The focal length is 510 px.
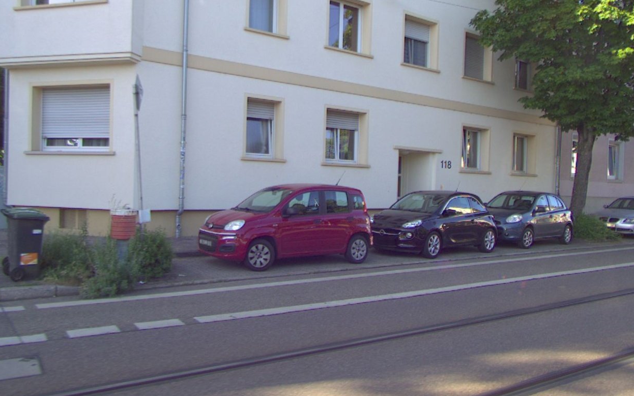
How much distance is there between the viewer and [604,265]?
10.8 metres

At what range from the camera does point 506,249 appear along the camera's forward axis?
13.4 meters

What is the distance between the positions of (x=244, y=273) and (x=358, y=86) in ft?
27.1

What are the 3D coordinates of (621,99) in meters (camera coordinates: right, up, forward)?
(9.38, 2.95, 16.80)

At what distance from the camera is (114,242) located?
7.52 meters

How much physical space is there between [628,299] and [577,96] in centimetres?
1198

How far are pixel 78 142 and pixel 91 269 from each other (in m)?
5.48

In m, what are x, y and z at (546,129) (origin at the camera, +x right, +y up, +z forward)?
(9.33, 2.73, 21.97)

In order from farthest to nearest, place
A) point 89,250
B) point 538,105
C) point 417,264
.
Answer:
point 538,105, point 417,264, point 89,250

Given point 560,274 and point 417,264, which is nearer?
point 560,274

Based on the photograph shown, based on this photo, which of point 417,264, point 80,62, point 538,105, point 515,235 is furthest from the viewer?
point 538,105

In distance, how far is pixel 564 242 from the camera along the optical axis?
51.7 ft

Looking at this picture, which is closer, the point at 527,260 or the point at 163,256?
the point at 163,256

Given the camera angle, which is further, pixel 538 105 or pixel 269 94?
pixel 538 105

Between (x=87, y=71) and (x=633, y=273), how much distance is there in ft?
38.2

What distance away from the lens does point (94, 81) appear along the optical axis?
11287mm

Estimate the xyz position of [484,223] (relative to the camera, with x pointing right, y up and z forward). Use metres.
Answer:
(4.15, -0.63, 13.34)

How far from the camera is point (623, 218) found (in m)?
19.2

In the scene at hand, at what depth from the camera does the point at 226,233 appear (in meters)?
8.91

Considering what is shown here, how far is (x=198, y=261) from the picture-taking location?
30.2 feet

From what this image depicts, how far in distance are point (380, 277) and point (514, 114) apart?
559 inches

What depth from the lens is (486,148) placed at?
1939cm

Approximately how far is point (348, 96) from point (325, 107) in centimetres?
76
